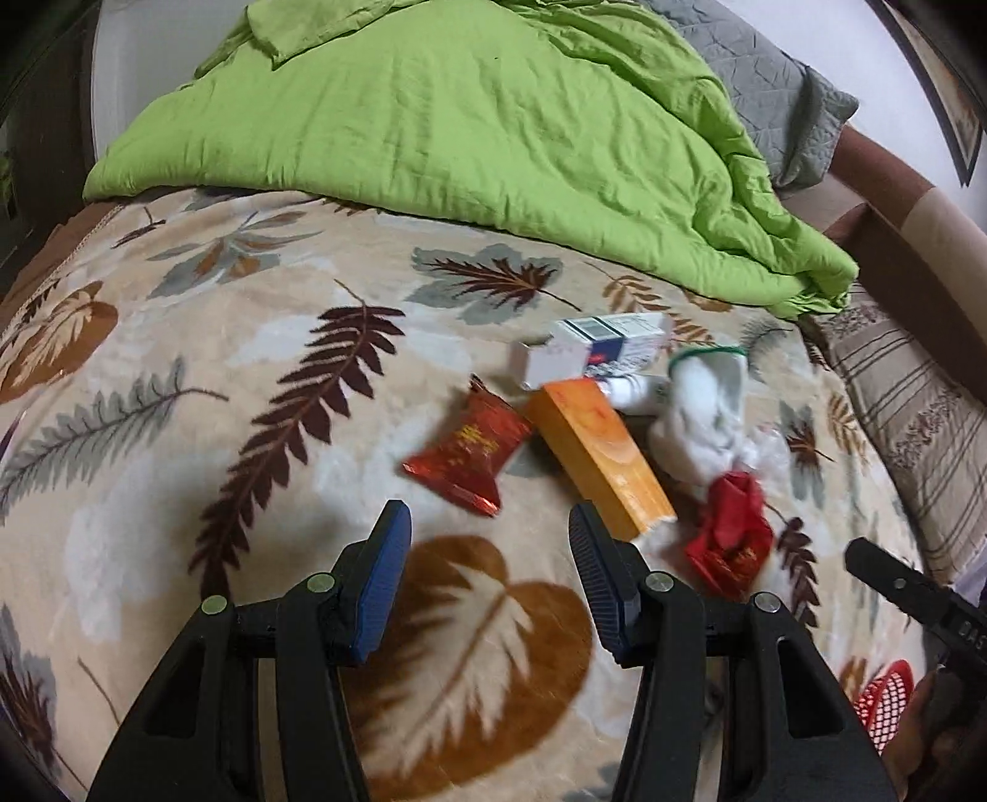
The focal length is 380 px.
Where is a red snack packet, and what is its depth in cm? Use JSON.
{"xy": [461, 469], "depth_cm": 18.6}
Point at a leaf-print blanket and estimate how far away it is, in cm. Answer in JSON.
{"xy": [221, 385], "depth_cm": 18.3}
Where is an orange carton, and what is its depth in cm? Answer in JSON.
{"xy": [574, 416], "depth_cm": 20.9}
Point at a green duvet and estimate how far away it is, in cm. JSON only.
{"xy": [574, 123], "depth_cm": 38.8}
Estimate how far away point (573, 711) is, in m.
0.133
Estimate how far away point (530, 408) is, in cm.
22.0
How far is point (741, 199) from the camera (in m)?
0.468
